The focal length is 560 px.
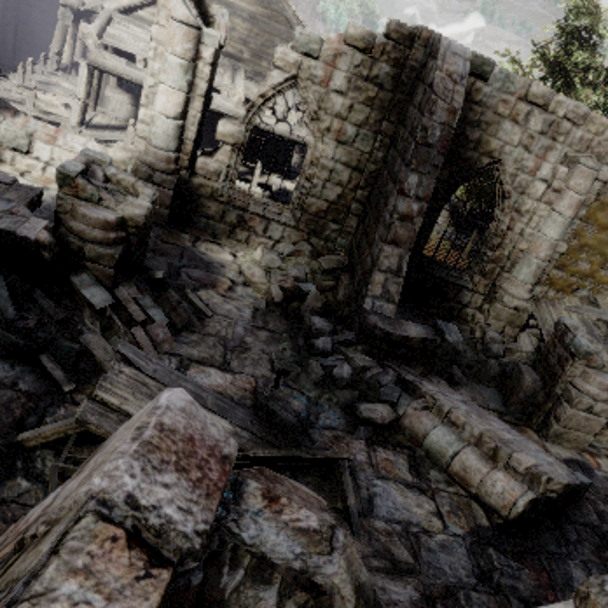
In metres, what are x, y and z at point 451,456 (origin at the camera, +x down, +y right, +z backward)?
(2.57, 2.48, -8.94)

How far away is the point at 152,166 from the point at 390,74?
19.3ft

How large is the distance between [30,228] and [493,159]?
35.7 feet

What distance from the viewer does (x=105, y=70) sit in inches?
754

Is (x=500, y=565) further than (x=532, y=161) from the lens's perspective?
No

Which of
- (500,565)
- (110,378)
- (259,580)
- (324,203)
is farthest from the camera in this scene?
(324,203)

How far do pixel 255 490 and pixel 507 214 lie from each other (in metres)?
14.9

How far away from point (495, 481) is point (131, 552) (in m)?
8.33

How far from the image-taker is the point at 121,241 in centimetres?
969

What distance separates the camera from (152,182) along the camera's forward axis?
46.0ft

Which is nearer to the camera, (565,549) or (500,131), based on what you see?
(565,549)

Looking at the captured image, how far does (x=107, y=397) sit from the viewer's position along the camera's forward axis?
6.69 metres

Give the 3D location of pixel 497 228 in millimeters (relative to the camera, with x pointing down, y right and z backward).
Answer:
(-1988, 5310, -15502)

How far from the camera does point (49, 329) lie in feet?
28.2

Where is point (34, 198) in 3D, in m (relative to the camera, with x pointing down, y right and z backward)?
(-1.56, -4.19, -9.47)

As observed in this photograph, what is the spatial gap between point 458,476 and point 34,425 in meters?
6.32

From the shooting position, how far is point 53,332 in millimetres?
8605

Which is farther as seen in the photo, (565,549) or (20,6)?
(20,6)

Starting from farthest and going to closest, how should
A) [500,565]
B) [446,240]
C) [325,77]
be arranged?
[446,240] > [325,77] > [500,565]

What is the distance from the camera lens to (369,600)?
175 cm

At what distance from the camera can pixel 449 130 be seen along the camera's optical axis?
38.9 ft

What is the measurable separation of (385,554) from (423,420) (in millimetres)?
3009

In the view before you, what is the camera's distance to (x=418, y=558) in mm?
7142
